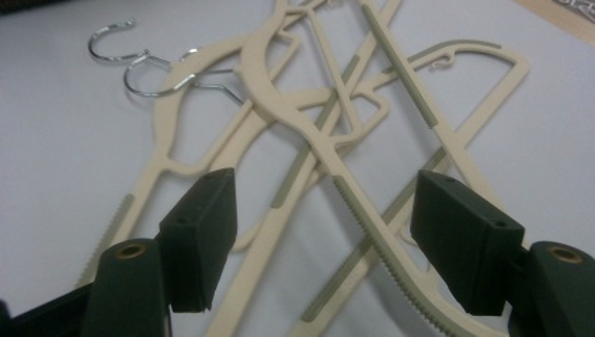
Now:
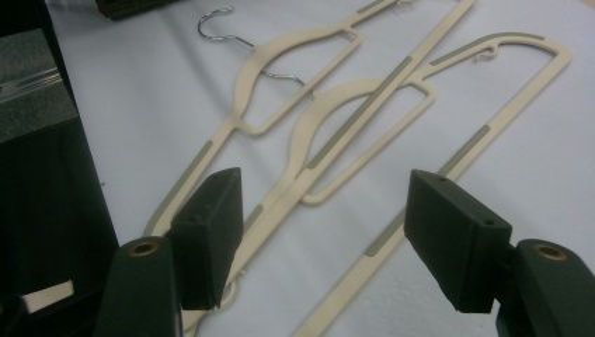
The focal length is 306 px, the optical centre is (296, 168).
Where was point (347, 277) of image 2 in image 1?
out of view
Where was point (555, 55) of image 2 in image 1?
[513, 65]
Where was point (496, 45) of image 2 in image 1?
[452, 53]
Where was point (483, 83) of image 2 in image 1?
[441, 94]
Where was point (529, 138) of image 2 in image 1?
[496, 156]
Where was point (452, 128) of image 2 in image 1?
[409, 146]
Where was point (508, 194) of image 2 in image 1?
hidden
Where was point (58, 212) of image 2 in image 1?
out of view
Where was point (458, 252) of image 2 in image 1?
on the gripper
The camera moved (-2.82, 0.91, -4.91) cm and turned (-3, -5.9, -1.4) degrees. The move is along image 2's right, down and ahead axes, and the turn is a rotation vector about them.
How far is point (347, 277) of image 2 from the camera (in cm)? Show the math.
Same point in image 1: out of view, so can't triangulate
Depth by eye: about 19.0 cm
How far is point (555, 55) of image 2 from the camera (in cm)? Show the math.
Same point in image 1: (513, 65)
Lens distortion: small
Corrected for the turn = (513, 65) rotated by (3, 5.9, 1.4) degrees = (572, 43)
Disparity in x = 572 - 555 = 17 px
Pixels from centre = 572 - 296 = 276 px
Depth = (focal length * move right - pixels from centre * move ahead) / disparity = (306 * (-2.82) - 276 * (-4.91)) / 17 = (-862.92 - (-1355.16)) / 17 = 492.24 / 17 = 29.0 cm
